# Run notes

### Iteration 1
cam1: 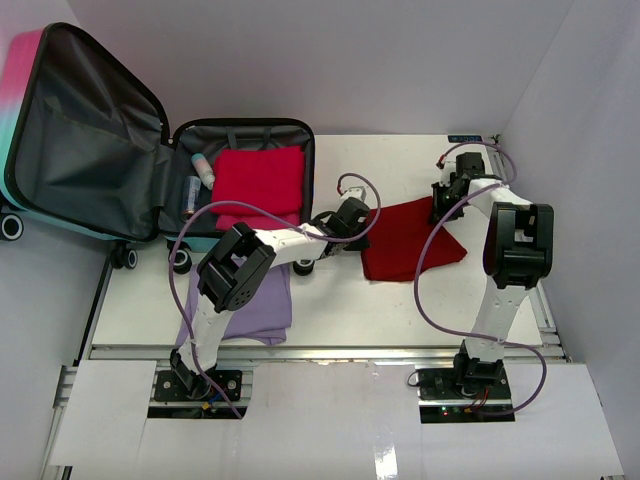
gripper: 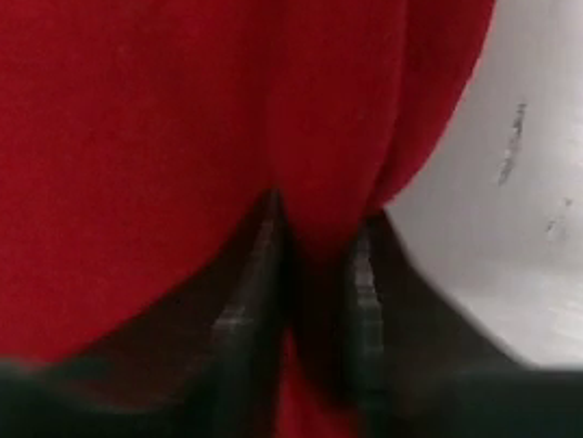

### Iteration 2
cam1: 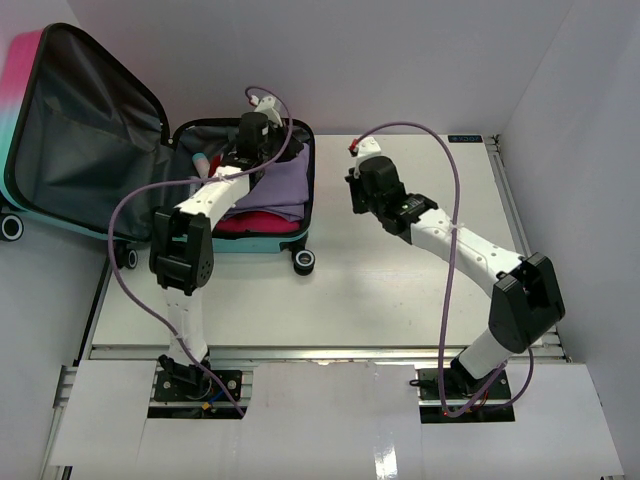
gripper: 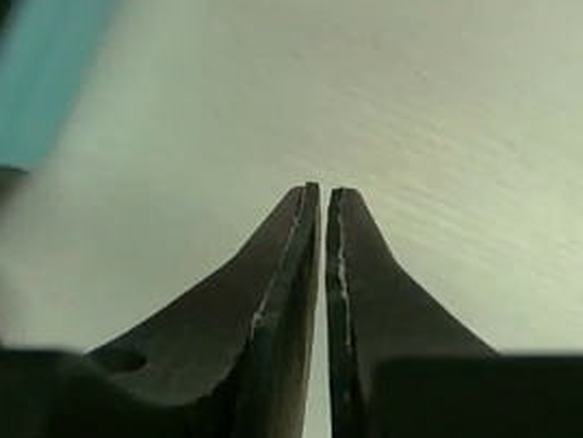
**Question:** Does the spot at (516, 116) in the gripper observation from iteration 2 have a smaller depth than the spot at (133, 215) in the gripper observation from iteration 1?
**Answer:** no

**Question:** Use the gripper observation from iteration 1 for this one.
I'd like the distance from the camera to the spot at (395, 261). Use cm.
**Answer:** 11.1

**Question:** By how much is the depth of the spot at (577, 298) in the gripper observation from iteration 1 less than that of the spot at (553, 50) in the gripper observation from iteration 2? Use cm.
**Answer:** 17.1

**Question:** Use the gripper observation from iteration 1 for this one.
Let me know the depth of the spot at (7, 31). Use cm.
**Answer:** 15.0

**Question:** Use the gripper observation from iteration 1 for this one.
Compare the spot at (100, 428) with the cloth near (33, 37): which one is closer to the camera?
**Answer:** spot at (100, 428)

